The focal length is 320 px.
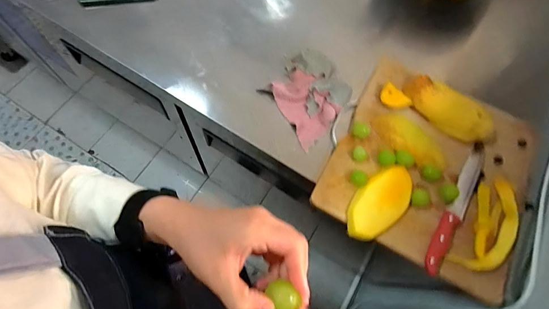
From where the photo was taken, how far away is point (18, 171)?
0.903 feet

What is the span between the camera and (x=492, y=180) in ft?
1.888

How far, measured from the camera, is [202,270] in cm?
25.2

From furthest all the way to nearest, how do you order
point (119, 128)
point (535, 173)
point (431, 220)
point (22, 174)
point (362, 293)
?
point (119, 128)
point (362, 293)
point (535, 173)
point (431, 220)
point (22, 174)

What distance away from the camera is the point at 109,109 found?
1414mm

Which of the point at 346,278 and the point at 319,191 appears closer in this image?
the point at 319,191

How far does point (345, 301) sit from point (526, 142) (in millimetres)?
850

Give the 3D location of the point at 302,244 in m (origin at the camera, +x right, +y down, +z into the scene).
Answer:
(0.022, 0.072, 0.252)

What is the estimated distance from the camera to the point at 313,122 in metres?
0.611

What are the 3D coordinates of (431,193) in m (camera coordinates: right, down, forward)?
(0.282, 0.069, 0.576)

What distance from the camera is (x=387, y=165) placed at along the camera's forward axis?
572mm

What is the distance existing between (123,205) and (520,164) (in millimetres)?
670

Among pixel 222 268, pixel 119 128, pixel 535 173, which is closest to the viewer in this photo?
pixel 222 268

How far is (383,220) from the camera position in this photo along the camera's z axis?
52.0 centimetres

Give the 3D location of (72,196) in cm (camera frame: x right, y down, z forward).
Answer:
(-19.6, 4.1, 30.2)

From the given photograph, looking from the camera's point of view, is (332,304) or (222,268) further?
(332,304)

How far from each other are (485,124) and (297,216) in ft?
2.716

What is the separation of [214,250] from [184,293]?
0.575 feet

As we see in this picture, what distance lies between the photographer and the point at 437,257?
0.512 meters

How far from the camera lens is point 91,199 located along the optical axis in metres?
0.299

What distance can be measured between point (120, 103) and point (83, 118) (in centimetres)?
17.1

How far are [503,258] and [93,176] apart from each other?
0.610 meters

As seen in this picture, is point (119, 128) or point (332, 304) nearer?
point (332, 304)
